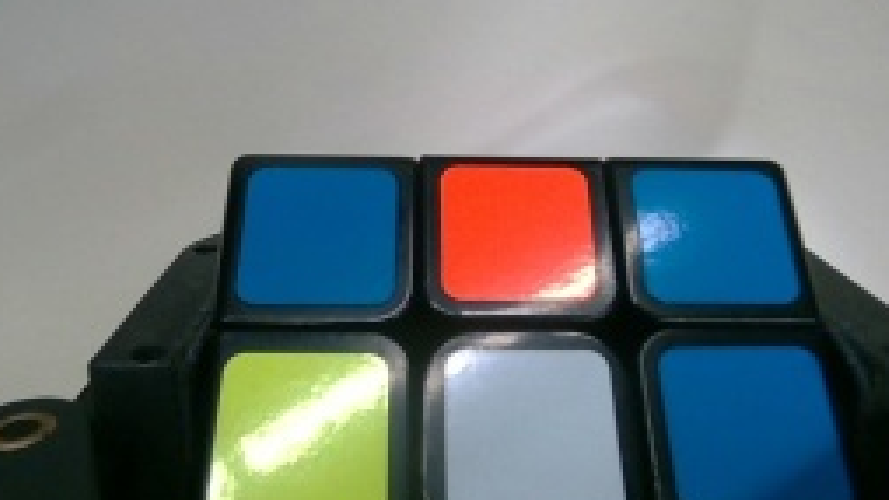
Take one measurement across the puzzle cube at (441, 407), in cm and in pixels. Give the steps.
Actual size: about 6.1 cm
Opposite edges: (201, 407), (852, 407)
Size in the image = 852 - 201 = 651 px
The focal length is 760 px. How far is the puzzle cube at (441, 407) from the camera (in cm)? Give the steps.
Depth = focal length * actual size / size in the image = 760 * 6.1 / 651 = 7.1 cm
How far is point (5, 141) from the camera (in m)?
0.117
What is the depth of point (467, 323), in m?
0.075
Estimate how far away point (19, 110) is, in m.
0.114
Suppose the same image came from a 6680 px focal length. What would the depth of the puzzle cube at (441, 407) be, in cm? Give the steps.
Depth = focal length * actual size / size in the image = 6680 * 6.1 / 651 = 62.6 cm
